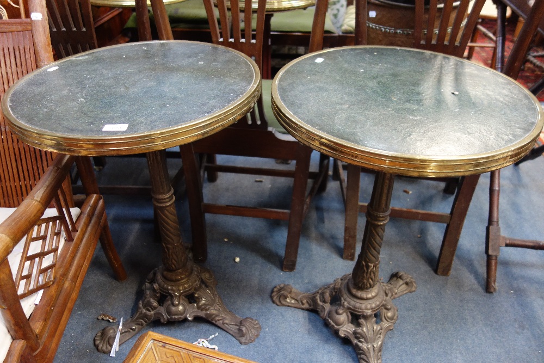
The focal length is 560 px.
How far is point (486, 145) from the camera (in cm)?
104.3
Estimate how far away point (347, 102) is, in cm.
116.8
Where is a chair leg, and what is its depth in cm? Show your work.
Location: (296, 207)
Edge pixels: (289, 270), (305, 145)
Span in pixels = √((305 − 289)² + (270 − 145)²) = 126 px
Actual span ≈ 35.5 cm
Distance = focal length × actual span ÷ span in pixels = 560 × 35.5 ÷ 126 = 157.8 cm
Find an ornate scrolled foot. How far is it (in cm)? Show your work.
Location: (181, 309)
Edge pixels: (94, 337), (256, 320)
Span in pixels = √((256 − 94)² + (337 − 320)²) = 163 px
Actual span ≈ 43.1 cm
Distance = focal length × actual span ÷ span in pixels = 560 × 43.1 ÷ 163 = 148.1 cm
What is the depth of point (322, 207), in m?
1.92
